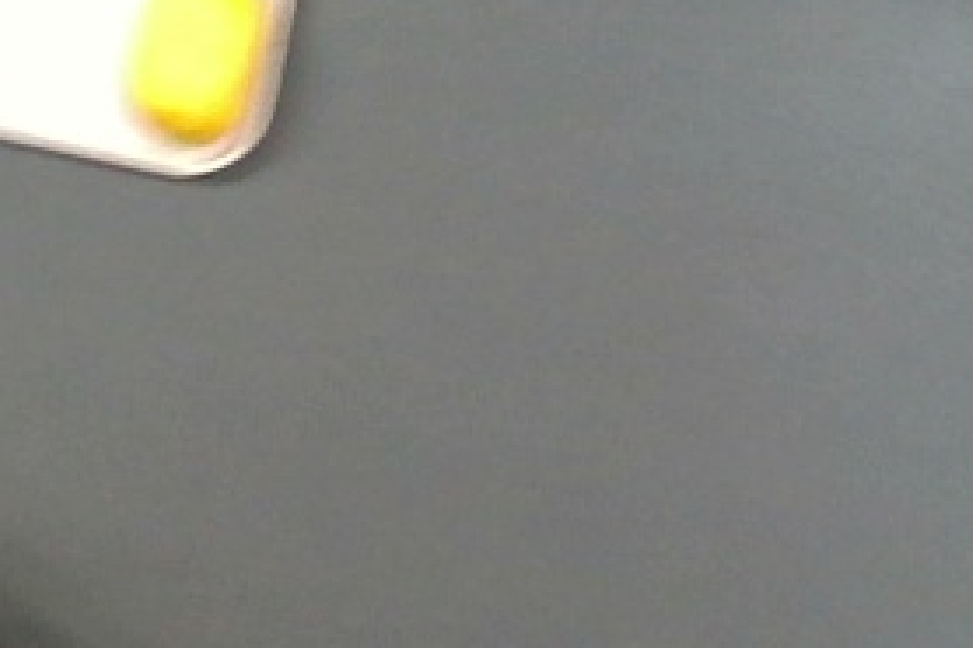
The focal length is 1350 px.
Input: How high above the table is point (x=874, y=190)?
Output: Approximately 0.000 meters
